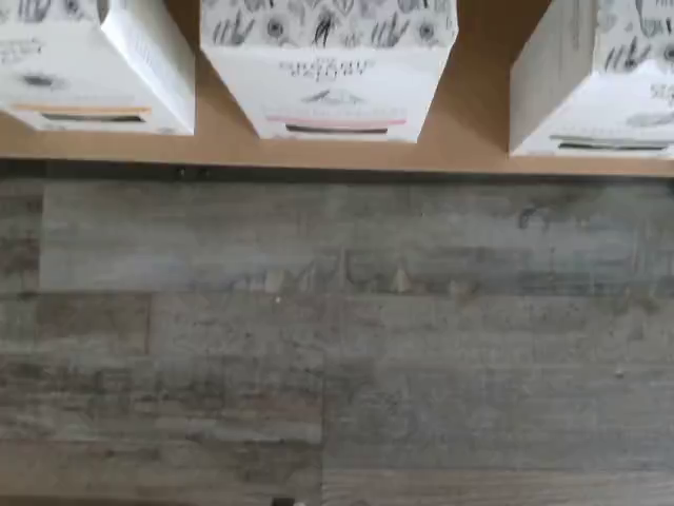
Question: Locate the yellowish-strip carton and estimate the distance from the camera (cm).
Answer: x=95, y=74, 36.3 centimeters

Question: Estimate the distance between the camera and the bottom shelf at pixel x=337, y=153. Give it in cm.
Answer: It's 48.3 centimeters away.

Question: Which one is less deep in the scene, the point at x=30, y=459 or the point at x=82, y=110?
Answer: It's the point at x=82, y=110.

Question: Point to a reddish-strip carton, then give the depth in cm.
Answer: x=332, y=84, 34.8 centimeters

